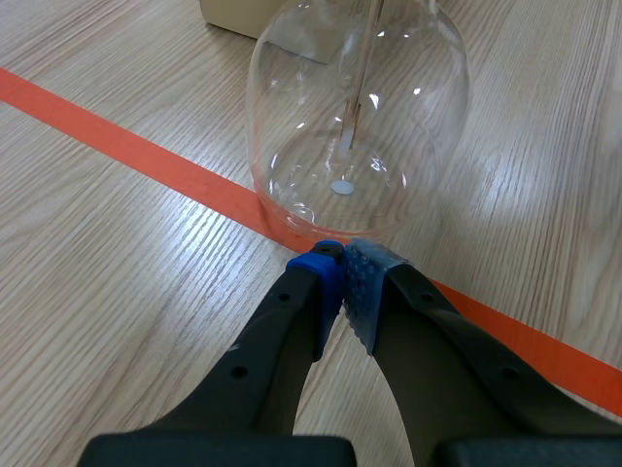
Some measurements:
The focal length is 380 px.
1. Measure the point at x=488, y=48 to the point at x=215, y=231, straight line.
A. 35 cm
B. 50 cm
C. 24 cm
C
2. Measure the point at x=95, y=329 to the point at x=145, y=197, straight line.
A. 7 cm
B. 11 cm
A
3. Measure the point at x=224, y=251 to the point at x=141, y=343, straight line.
A. 3 cm
B. 18 cm
C. 10 cm
D. 5 cm
D
